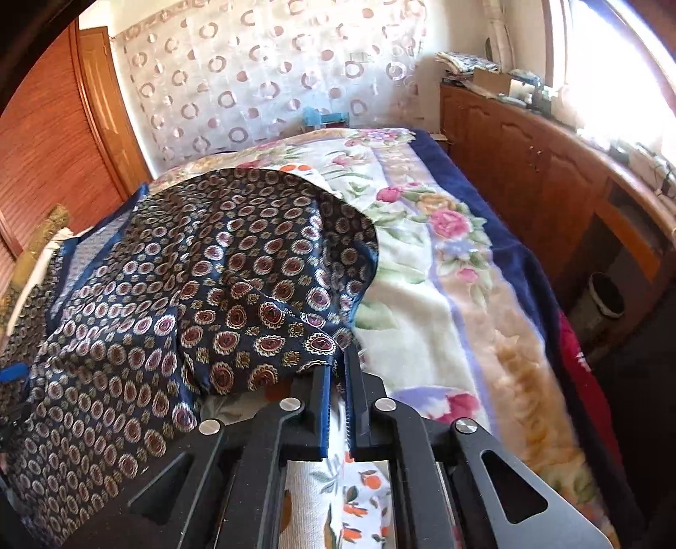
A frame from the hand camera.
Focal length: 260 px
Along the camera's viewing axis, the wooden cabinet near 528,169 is 0.854 m out.
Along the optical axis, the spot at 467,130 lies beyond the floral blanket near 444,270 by 0.755 m.
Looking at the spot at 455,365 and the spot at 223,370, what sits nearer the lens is the spot at 223,370.
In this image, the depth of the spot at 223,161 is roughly 1.111 m.
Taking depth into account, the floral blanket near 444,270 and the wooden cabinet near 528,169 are 0.874 m apart.
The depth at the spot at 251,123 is 1.603 m.
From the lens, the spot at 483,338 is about 0.396 m away.
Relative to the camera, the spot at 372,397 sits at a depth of 0.083 m.
